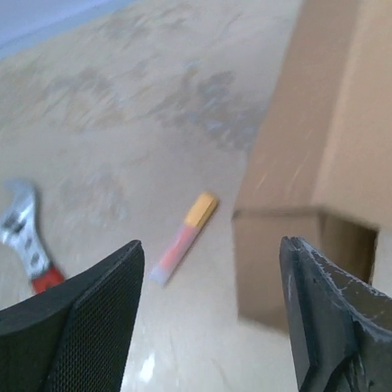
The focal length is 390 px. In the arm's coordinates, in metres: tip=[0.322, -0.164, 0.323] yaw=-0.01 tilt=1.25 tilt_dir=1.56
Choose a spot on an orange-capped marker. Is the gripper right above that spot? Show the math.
Orange-capped marker: pixel (185, 238)
Spot straight below the gripper: (220, 310)
Error right in the image ≈ -0.041 m
Error up in the image ≈ 0.076 m
Image right, in the arm's axes = (cos(yaw), sin(yaw)) = (cos(-0.01), sin(-0.01)) = (1.000, -0.010)
Image up, in the arm's axes = (-sin(yaw), cos(yaw)) = (0.010, 1.000)
Move = error right · image right + error up · image up = -0.041 · (1.000, -0.010) + 0.076 · (0.010, 1.000) = (-0.040, 0.076) m
Target = tip + move = (0.322, -0.164) + (-0.040, 0.076) = (0.282, -0.088) m
Distance to move = √((-0.040)² + 0.076²) = 0.086 m
Lined up (within 0.02 m)? 0.086 ≥ 0.02, so no
